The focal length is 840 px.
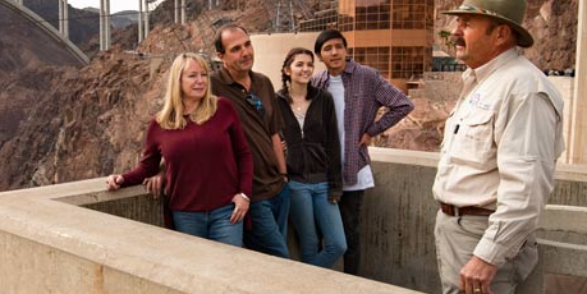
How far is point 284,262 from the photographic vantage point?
114 inches

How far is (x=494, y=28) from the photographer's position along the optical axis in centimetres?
319

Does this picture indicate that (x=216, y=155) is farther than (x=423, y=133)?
No

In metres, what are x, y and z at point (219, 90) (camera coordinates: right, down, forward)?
(-0.40, -0.31, 4.55)

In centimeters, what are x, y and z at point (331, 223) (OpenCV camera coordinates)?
(22, 45, 495)

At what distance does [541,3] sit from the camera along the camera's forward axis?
1770 inches

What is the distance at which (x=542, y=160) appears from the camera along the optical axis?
2.94 metres

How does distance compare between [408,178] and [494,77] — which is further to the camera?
[408,178]

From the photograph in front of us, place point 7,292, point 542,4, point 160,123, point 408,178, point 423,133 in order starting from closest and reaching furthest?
point 7,292, point 160,123, point 408,178, point 423,133, point 542,4

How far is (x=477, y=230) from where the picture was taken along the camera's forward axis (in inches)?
124

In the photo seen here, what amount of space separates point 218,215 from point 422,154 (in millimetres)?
1859

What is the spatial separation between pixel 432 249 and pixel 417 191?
1.24 feet

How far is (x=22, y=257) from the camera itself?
11.5 ft

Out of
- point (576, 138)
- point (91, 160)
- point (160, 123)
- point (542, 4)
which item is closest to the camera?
point (160, 123)

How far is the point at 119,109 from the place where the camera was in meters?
55.3

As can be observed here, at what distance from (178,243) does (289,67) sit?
198 centimetres

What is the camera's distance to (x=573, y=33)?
4117cm

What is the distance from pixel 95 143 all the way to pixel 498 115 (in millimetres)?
55366

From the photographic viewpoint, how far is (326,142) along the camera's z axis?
489 cm

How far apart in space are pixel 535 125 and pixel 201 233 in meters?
1.95

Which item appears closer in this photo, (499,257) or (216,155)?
(499,257)

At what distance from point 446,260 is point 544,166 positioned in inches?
22.3

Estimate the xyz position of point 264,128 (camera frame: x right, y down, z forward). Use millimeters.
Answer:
(-164, -100, 4601)
